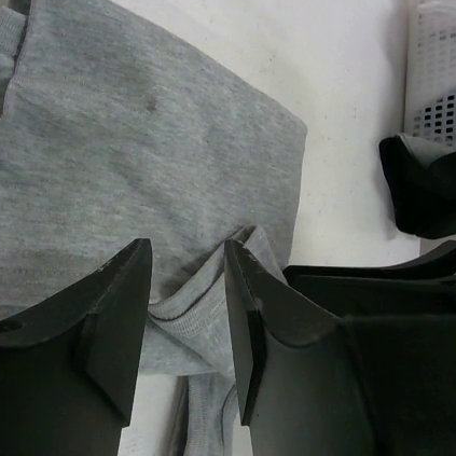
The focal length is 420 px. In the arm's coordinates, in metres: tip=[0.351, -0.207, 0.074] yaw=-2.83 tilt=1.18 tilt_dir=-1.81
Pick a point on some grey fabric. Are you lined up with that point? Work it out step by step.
Grey fabric: pixel (110, 135)
Going straight down, the gripper lands at: (102, 244)
Offset right in the picture: about -0.002 m
Offset up in the picture: about 0.045 m
Picture right, in the arm's axes = (cos(yaw), sin(yaw)) = (cos(-2.83), sin(-2.83)) = (-0.952, -0.307)
Picture up, in the arm's axes = (-sin(yaw), cos(yaw)) = (0.307, -0.952)
Move = offset right * picture right + offset up * picture up = -0.002 * (-0.952, -0.307) + 0.045 * (0.307, -0.952) = (0.016, -0.042) m
New position = tip + move = (0.351, -0.207) + (0.016, -0.042) = (0.367, -0.249) m
Distance to move = sqrt(0.016^2 + (-0.042)^2) = 0.045 m
Lined up (within 0.02 m)? 0.045 >= 0.02, so no
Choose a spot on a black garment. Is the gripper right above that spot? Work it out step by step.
Black garment: pixel (442, 199)
Going straight down, the gripper lands at: (102, 244)
Offset right in the picture: about 0.438 m
Offset up in the picture: about 0.027 m
Picture right, in the arm's axes = (cos(yaw), sin(yaw)) = (cos(-2.83), sin(-2.83)) = (-0.952, -0.307)
Picture up, in the arm's axes = (-sin(yaw), cos(yaw)) = (0.307, -0.952)
Move = offset right * picture right + offset up * picture up = 0.438 * (-0.952, -0.307) + 0.027 * (0.307, -0.952) = (-0.409, -0.160) m
New position = tip + move = (0.351, -0.207) + (-0.409, -0.160) = (-0.058, -0.367) m
Distance to move = sqrt((-0.409)^2 + (-0.160)^2) = 0.439 m
Lined up (within 0.02 m)? 0.439 >= 0.02, so no
